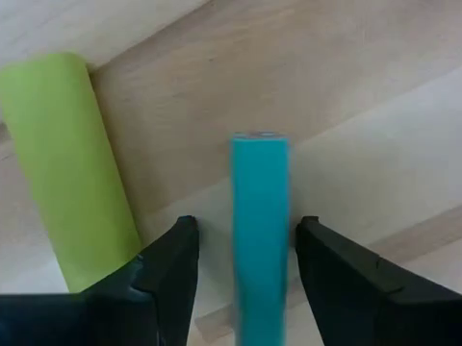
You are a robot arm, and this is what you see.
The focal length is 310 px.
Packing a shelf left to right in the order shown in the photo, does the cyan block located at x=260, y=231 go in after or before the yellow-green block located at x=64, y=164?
After
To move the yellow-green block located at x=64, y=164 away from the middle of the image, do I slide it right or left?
Left
